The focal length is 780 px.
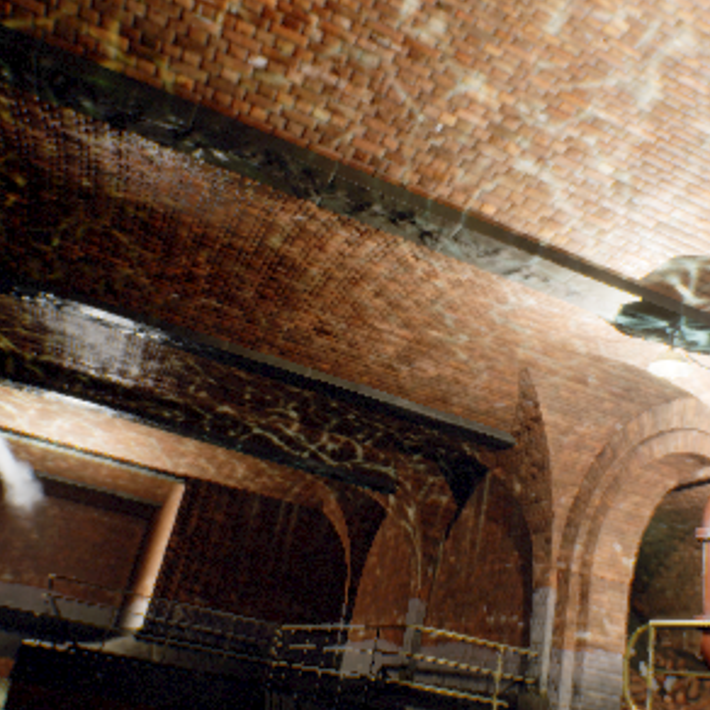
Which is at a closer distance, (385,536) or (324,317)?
(324,317)

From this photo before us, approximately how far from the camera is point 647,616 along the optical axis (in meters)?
17.2

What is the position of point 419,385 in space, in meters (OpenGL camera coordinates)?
(0.99, -0.44, -11.58)

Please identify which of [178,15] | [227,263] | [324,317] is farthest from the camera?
[324,317]

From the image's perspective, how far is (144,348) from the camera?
43.6 ft

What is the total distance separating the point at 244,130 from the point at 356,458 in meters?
10.4

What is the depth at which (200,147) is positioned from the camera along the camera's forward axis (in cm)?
682

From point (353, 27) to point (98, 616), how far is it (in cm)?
2643

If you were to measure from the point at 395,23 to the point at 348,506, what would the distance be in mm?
15834

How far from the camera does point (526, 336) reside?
388 inches

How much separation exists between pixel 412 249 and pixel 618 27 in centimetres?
336

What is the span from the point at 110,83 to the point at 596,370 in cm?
704

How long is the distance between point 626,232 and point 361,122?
8.69ft

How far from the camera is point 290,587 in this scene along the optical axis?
20.4 metres

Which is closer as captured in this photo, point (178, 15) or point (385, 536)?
point (178, 15)

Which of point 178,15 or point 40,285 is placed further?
point 40,285

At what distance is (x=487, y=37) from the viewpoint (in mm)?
5560

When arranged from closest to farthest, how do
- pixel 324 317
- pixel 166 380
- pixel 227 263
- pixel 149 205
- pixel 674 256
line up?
pixel 674 256 → pixel 149 205 → pixel 227 263 → pixel 324 317 → pixel 166 380

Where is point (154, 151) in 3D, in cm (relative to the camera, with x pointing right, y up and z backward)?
(-190, 196, -755)

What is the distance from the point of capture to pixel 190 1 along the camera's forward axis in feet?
18.9

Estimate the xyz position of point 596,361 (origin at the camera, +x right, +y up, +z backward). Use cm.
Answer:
(320, -7, -1002)

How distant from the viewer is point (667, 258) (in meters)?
7.21

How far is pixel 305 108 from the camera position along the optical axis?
6.39m
